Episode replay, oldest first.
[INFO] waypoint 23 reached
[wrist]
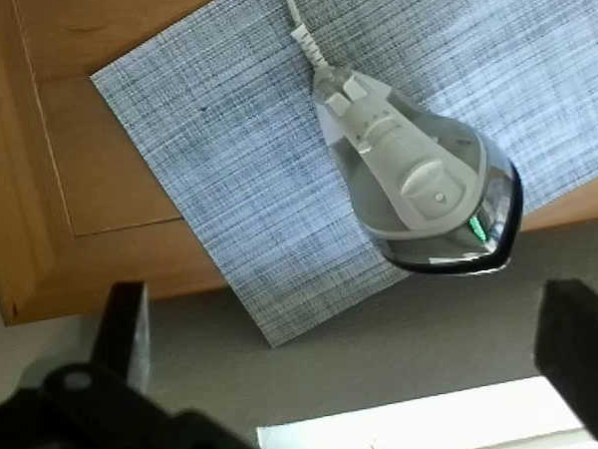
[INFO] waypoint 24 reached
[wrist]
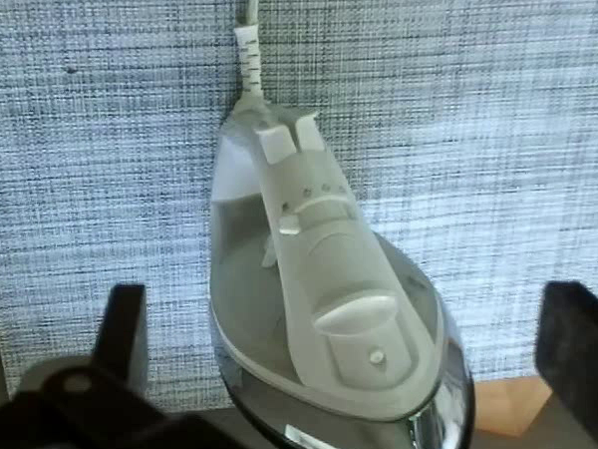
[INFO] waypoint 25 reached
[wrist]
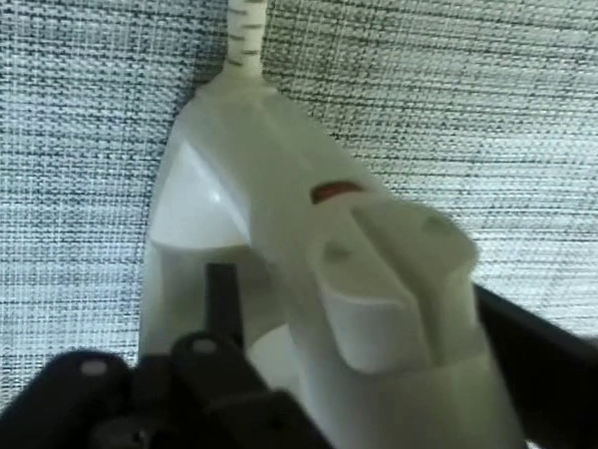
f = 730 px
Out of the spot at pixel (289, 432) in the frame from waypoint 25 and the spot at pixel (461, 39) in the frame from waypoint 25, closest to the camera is the spot at pixel (289, 432) in the frame from waypoint 25.
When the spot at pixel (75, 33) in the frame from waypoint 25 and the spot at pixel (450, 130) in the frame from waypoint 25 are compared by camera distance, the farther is the spot at pixel (450, 130) in the frame from waypoint 25.
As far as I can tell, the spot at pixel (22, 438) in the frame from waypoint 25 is 10cm from the camera.
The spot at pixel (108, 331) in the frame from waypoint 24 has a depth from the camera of 13cm.
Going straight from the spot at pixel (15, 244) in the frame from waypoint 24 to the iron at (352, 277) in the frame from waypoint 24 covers 26cm.
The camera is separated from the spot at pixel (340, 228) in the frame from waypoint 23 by 70cm.
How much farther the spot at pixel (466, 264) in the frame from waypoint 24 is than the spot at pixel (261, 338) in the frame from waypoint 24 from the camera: 24cm.
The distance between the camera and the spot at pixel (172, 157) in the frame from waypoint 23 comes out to 63cm.
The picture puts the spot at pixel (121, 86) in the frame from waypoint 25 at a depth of 23cm.
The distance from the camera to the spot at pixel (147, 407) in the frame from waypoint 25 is 12cm.
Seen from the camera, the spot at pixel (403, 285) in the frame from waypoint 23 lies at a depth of 77cm.
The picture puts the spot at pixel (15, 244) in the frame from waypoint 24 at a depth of 44cm.
